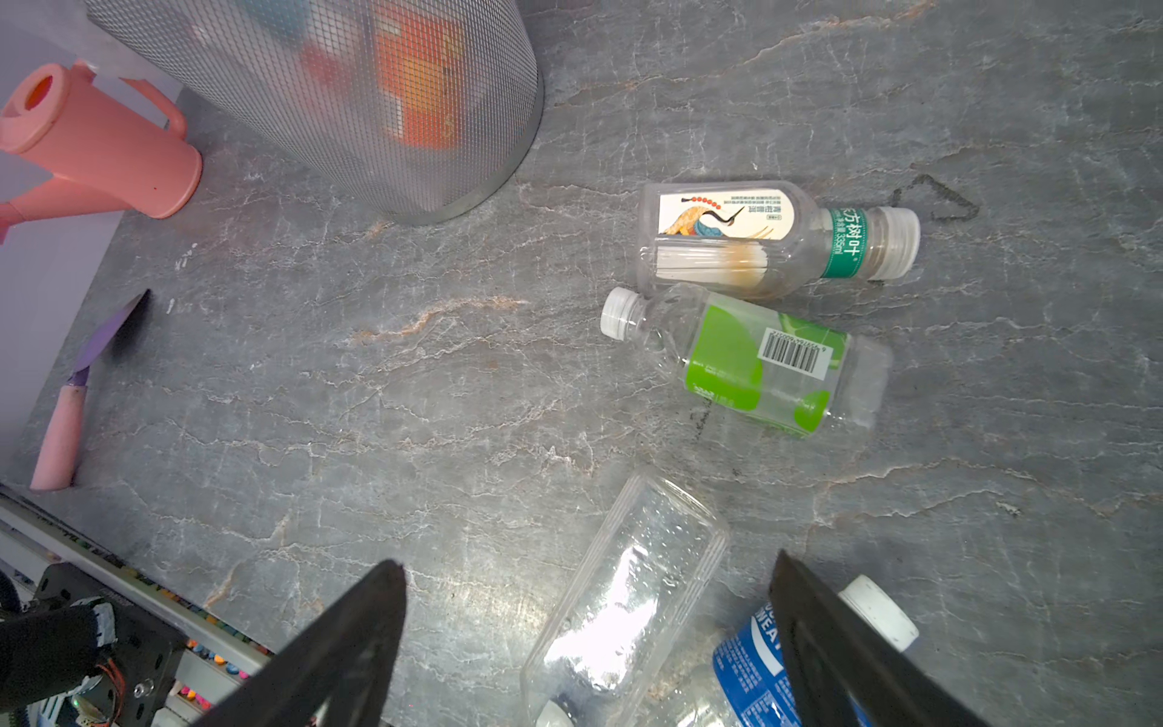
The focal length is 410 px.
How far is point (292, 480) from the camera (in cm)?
35.6
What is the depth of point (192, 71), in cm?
21.9
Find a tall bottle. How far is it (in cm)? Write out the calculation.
Location: (801, 374)
Edge pixels: (726, 405), (757, 306)
Span in pixels = √((757 − 726)² + (405 − 306)²) = 104 px
Real span ≈ 5.6 cm
Depth = focal length × real span ÷ span in pixels = 410 × 5.6 ÷ 104 = 22.1 cm
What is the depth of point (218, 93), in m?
0.232
